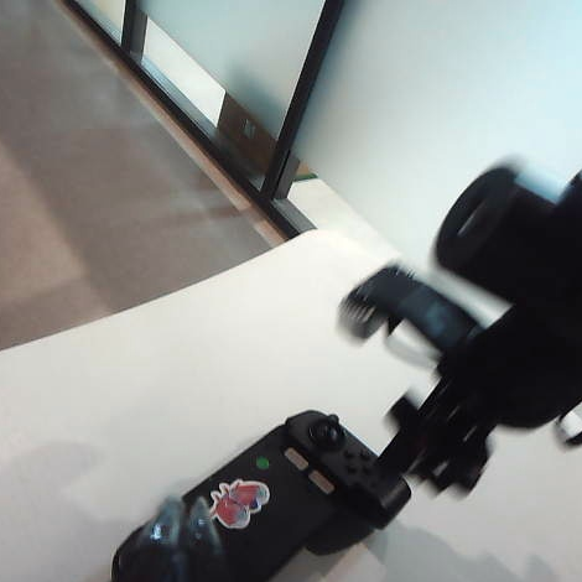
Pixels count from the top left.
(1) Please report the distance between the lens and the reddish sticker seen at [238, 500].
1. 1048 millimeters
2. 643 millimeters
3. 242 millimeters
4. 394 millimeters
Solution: 4
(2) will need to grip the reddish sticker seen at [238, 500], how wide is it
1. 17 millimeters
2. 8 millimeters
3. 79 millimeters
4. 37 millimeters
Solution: 4
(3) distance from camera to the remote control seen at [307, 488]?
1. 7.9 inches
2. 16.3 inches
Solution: 2
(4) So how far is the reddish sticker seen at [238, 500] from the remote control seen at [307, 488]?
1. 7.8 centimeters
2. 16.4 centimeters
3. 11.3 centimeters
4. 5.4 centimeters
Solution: 4
